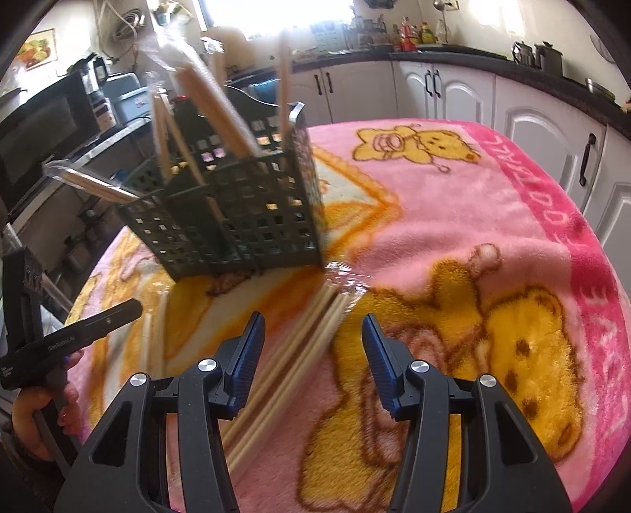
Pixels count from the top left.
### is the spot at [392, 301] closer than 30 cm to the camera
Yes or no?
Yes

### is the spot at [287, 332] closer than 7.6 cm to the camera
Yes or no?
No

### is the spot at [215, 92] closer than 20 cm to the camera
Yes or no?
Yes

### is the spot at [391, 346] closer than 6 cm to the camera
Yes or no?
No

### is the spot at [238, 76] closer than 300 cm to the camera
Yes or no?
Yes

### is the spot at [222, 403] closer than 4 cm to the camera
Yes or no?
No

